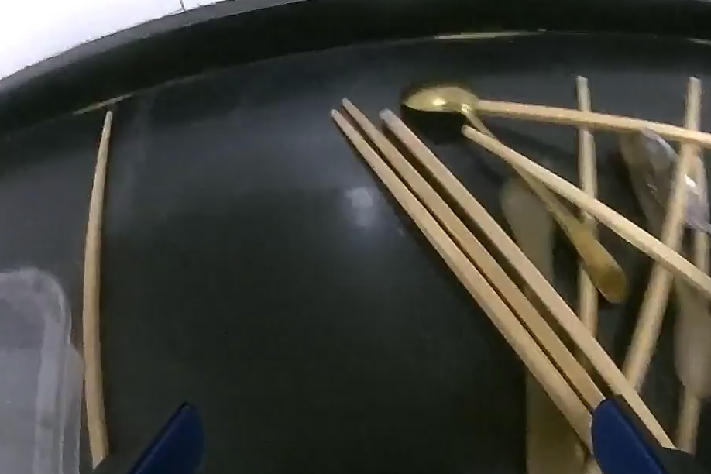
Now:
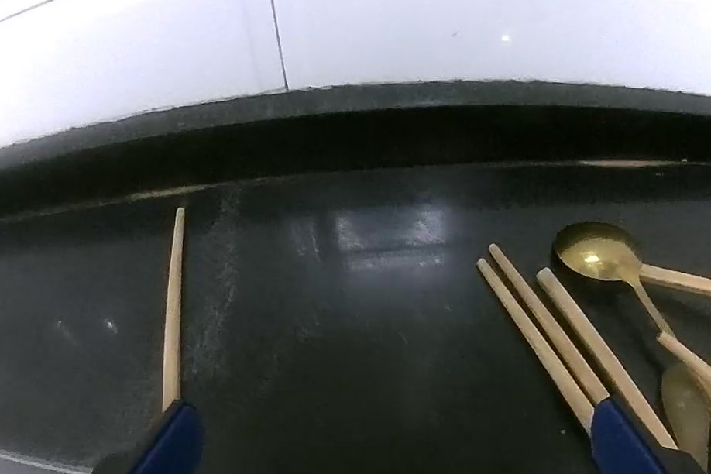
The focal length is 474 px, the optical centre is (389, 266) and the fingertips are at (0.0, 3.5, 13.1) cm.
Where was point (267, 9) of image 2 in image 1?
out of view
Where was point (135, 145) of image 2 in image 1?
[72, 71]
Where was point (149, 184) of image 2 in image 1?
[87, 101]
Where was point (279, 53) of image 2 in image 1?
out of view
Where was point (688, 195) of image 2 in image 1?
[545, 58]
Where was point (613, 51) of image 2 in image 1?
out of view
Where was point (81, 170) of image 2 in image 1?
[35, 97]
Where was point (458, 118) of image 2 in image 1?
[318, 13]
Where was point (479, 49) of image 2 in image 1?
out of view
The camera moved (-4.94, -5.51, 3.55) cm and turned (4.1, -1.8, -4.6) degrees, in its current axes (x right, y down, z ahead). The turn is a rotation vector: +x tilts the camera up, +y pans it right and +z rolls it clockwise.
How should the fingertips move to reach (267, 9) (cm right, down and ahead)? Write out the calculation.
Match in image 1: out of view, so can't triangulate
Depth ~ 15.5 cm
Right of the camera ~ -4.6 cm
Down from the camera ~ -9.6 cm
Offset = (right, down, depth) - fingertips = (-4.6, -9.6, 15.5) - (0.0, 3.5, 13.1) = (-4.6, -13.1, 2.4) cm
Would the fingertips close on that exact spot? no
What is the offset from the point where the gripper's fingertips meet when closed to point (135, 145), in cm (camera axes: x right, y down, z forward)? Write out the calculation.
Match in image 1: (72, 71)
Lens distortion: too large to triangulate
Depth ~ 18.7 cm
Right of the camera ~ -11.4 cm
Down from the camera ~ -5.5 cm
Offset = (right, down, depth) - fingertips = (-11.4, -5.5, 18.7) - (0.0, 3.5, 13.1) = (-11.4, -9.0, 5.6) cm
Would the fingertips close on that exact spot? no
